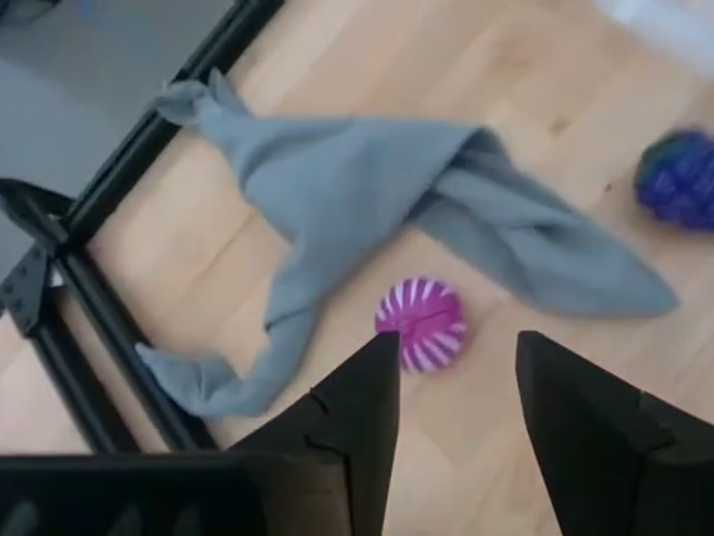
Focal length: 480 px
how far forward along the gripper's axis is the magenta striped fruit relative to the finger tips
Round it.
15 centimetres
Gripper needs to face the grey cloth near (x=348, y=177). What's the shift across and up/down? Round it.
5 centimetres left; 1 centimetre up
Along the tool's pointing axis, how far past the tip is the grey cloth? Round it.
20 centimetres
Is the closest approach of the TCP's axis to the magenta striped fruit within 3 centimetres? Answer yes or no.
no
